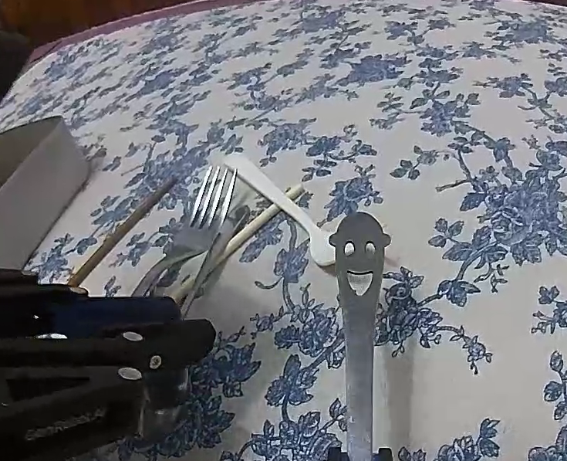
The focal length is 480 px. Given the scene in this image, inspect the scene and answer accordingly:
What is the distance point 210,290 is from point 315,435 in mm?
98

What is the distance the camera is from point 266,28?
1.796 feet

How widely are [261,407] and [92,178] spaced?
262 millimetres

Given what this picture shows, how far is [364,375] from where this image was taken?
130 millimetres

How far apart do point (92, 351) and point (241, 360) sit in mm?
87

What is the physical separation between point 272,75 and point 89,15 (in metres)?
1.506

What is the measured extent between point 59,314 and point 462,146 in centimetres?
24.4

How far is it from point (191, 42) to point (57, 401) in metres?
0.568

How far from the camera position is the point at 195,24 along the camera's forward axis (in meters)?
0.655

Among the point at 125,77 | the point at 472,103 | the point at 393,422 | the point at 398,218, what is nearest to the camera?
the point at 393,422

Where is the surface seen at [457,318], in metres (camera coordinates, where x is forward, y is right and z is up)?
(0.192, 0.074, -0.036)

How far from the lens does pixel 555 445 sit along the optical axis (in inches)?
5.47

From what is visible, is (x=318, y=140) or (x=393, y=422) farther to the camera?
(x=318, y=140)

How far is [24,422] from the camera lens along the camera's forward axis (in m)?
0.088

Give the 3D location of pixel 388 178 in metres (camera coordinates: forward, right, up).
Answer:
(0.273, 0.060, 0.031)

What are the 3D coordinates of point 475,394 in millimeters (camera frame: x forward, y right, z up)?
(164, 74, -61)

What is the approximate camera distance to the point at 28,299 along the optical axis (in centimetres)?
16.4

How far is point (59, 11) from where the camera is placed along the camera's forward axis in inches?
62.67

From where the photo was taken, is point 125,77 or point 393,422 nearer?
point 393,422

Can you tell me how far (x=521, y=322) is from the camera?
18.2 cm

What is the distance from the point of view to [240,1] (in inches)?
46.18

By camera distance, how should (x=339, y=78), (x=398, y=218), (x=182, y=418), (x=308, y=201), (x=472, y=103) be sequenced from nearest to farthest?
(x=182, y=418), (x=398, y=218), (x=308, y=201), (x=472, y=103), (x=339, y=78)

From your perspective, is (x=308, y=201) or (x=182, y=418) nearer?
(x=182, y=418)
